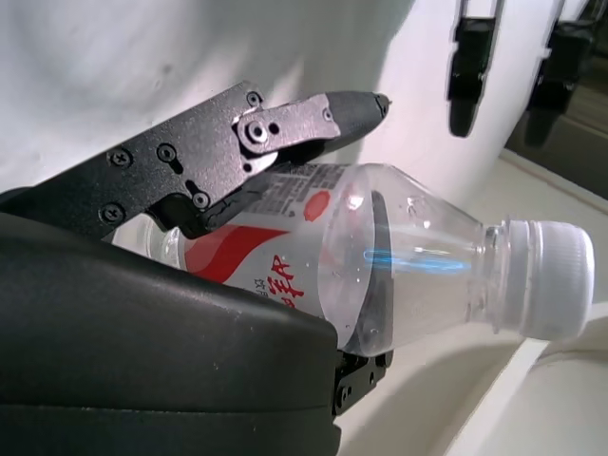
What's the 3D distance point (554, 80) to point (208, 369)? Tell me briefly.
About 29.6 centimetres apart.

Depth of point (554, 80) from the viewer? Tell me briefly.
25.5 centimetres from the camera.

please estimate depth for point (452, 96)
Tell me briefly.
29.3 centimetres from the camera.

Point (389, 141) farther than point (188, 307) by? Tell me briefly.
Estimated 32.4 centimetres.

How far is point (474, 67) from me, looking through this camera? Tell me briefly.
About 27.4 centimetres.

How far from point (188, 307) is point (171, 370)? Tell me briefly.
approx 1.0 centimetres

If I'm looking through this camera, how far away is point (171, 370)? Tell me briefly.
Roughly 5.7 centimetres from the viewpoint.

